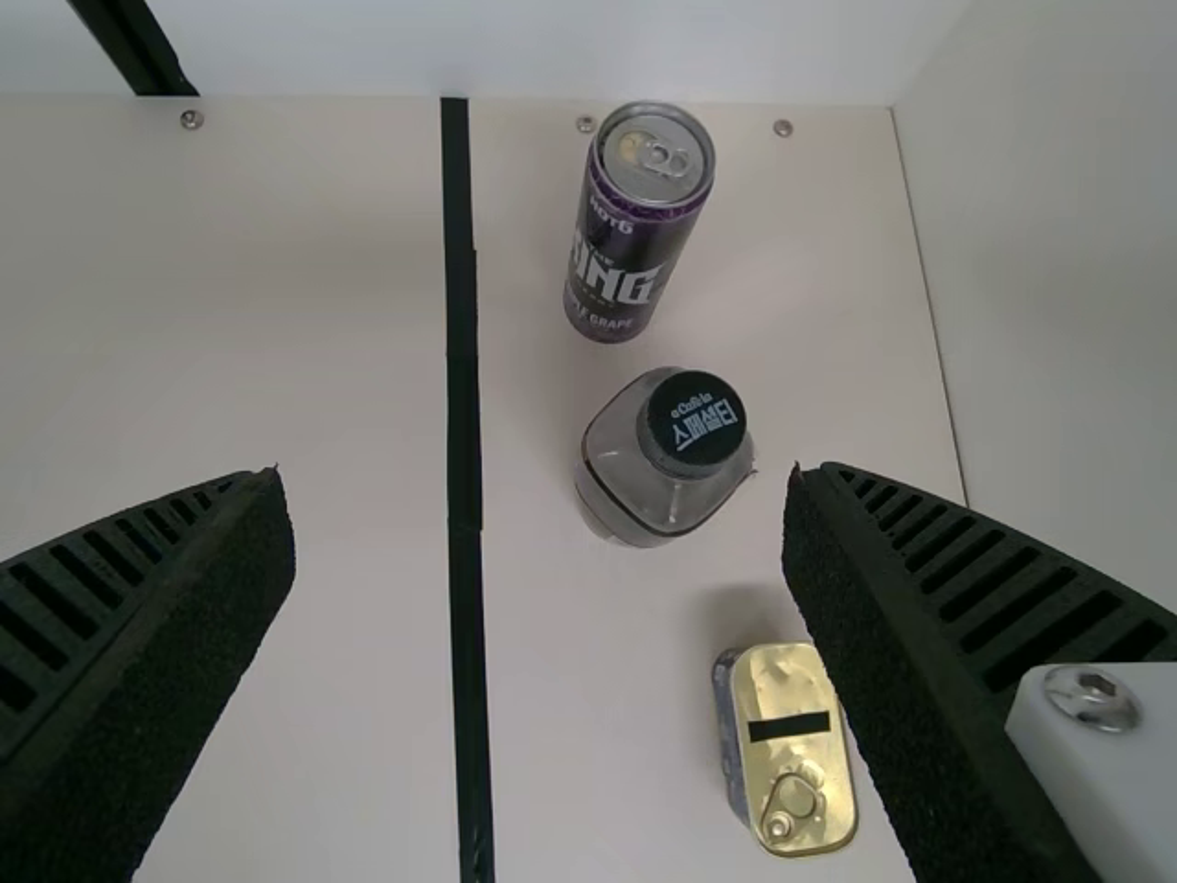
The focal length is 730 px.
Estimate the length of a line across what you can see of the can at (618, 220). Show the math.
Real size: about 5.4 cm
Opposite edges: (577, 213), (688, 232)
Size in pixels = sqrt((688 - 577)^2 + (232 - 213)^2) = 113 px
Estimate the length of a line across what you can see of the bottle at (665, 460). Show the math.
Real size: about 6.3 cm
Opposite edges: (612, 402), (712, 512)
Size in pixels = sqrt((712 - 612)^2 + (512 - 402)^2) = 149 px
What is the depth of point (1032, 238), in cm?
39.4
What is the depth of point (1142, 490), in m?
0.334
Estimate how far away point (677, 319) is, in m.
0.462
